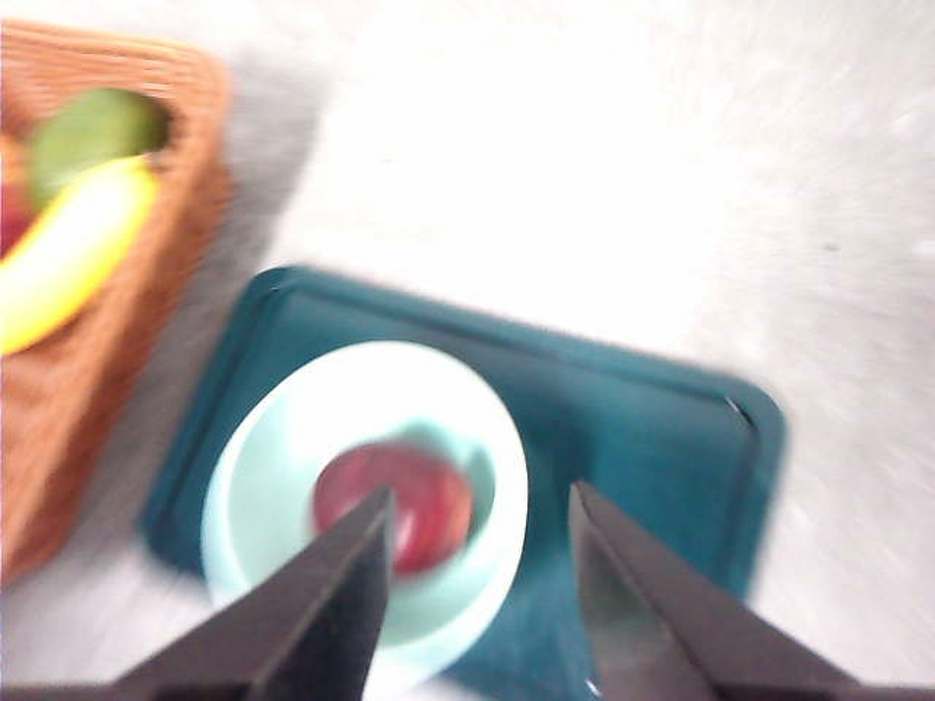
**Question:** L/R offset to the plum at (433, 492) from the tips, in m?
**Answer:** Left by 0.018 m.

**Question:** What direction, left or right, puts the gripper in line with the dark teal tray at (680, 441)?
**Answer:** Right.

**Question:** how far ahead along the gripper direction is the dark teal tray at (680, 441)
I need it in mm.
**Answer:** 143 mm.

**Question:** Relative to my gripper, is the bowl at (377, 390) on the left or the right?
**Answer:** Left.

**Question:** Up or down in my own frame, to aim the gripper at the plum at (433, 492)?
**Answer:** Down.

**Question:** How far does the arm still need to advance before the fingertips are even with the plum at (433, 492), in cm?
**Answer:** 10.4 cm.

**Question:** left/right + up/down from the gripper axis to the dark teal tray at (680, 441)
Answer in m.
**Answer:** Right by 0.085 m and down by 0.067 m.

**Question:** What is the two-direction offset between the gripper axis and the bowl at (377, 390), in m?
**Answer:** Left by 0.044 m and down by 0.046 m.

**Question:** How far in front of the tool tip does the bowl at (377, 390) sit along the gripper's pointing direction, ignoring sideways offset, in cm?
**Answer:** 15.1 cm.

